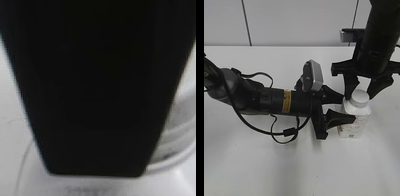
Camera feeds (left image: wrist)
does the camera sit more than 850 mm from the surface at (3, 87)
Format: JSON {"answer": false}
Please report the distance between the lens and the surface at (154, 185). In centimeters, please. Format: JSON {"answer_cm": 9.8}
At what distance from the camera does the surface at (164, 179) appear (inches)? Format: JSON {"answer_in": 3.9}
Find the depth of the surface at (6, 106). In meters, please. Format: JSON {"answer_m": 0.326}
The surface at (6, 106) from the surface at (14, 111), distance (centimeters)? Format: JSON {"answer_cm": 1.1}
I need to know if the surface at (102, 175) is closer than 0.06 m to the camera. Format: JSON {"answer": false}
